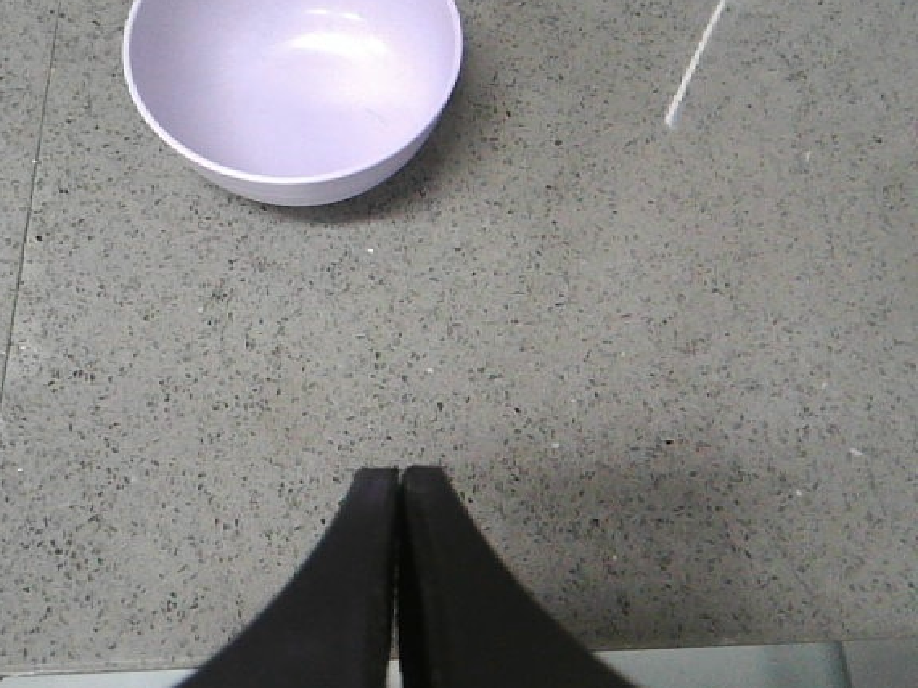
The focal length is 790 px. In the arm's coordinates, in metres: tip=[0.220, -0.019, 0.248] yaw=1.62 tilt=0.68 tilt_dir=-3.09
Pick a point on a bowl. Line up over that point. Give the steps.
Bowl: at (298, 82)
Where the gripper would land: (394, 557)
Gap right in the picture: about -0.047 m
Gap up in the picture: about 0.209 m
Picture right, in the arm's axes = (cos(yaw), sin(yaw)) = (cos(1.62), sin(1.62)) = (-0.049, 0.999)
Picture up, in the arm's axes = (-sin(yaw), cos(yaw)) = (-0.999, -0.049)
Move = gap right * picture right + gap up * picture up = -0.047 * (-0.049, 0.999) + 0.209 * (-0.999, -0.049) = (-0.206, -0.057) m
Goal = tip + move = (0.220, -0.019) + (-0.206, -0.057) = (0.014, -0.076) m
Length of the move = sqrt((-0.206)^2 + (-0.057)^2) = 0.214 m
Lined up to begin with (within 0.02 m)? 0.214 >= 0.02, so no
